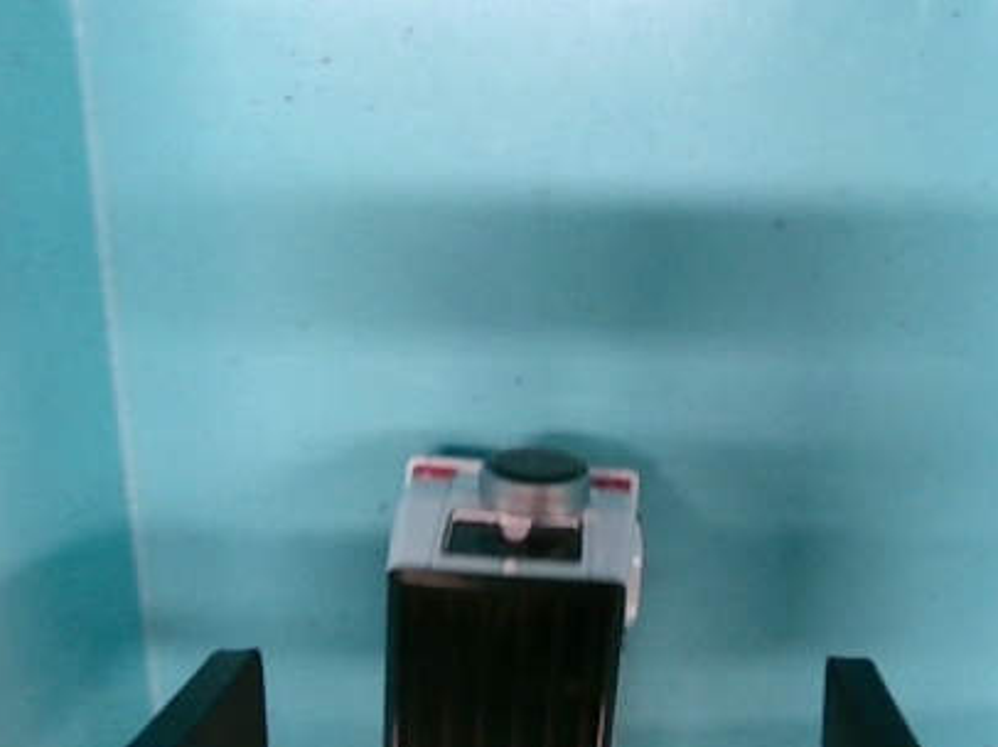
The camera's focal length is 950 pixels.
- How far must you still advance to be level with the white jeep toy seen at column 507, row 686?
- 8 millimetres
